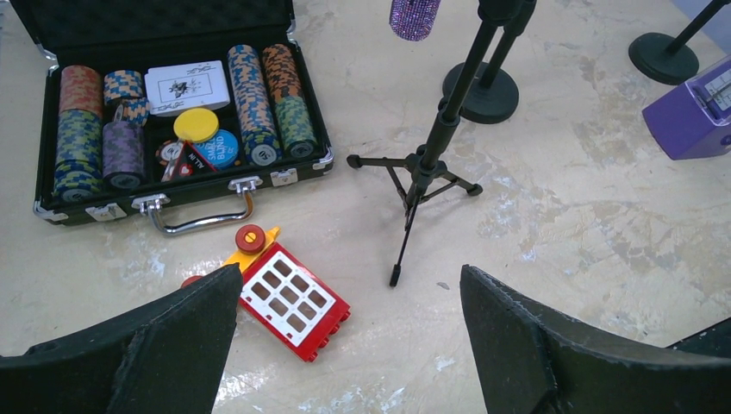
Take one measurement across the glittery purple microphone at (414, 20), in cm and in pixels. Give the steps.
Physical size ≈ 3.6 cm
Edges: (390, 20), (434, 20)
Size in the image = 434 - 390 = 44 px
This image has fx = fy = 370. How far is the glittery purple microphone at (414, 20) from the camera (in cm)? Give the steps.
Distance from the camera = focal length · physical size / size in the image = 370 · 3.6 / 44 = 30.3 cm
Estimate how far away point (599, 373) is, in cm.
6.2
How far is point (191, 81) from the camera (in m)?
0.457
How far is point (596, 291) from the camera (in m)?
0.420
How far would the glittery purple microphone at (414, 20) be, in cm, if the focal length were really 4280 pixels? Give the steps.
Distance from the camera = focal length · physical size / size in the image = 4280 · 3.6 / 44 = 350.2 cm
